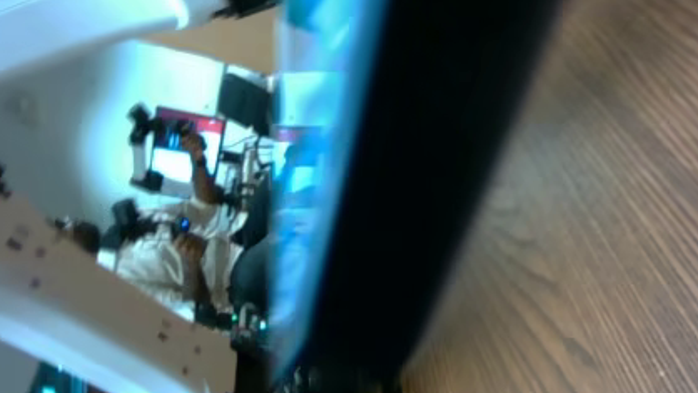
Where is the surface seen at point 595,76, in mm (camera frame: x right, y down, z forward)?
(128, -63, 284)

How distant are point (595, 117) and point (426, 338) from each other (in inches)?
8.42

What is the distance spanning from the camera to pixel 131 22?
199mm

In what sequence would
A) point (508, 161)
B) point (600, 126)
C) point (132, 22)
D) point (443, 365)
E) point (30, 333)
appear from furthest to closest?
point (443, 365) → point (508, 161) → point (30, 333) → point (600, 126) → point (132, 22)

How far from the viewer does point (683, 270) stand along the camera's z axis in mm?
212

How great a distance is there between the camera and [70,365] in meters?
0.323

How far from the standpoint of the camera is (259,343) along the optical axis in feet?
1.345

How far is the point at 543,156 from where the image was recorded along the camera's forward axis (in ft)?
1.032

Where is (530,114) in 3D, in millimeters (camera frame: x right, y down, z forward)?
(112, -50, 336)

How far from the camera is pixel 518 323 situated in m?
0.307

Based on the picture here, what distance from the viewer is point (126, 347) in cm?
32.8

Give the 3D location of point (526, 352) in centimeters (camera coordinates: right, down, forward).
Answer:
(9.8, 8.5, 29.6)

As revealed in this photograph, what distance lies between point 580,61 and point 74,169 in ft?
10.798

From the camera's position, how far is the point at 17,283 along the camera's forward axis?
0.285m

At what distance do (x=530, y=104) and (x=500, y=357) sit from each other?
0.508ft

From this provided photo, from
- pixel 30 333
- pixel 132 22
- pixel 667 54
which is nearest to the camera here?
pixel 132 22

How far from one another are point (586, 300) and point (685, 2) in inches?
5.48

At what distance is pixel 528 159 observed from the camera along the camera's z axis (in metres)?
0.329

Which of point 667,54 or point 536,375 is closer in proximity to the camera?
point 667,54

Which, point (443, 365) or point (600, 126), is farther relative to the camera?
point (443, 365)

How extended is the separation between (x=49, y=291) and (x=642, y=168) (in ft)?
1.020

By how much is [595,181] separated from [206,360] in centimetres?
26.8
